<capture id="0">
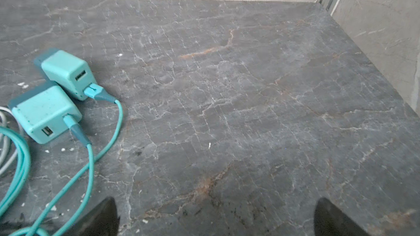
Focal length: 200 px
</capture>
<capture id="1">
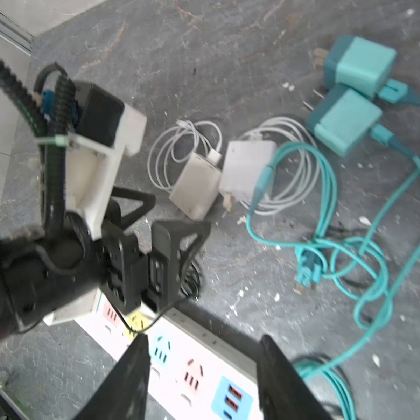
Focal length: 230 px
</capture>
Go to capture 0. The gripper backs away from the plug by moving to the right.
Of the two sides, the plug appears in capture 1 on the right.
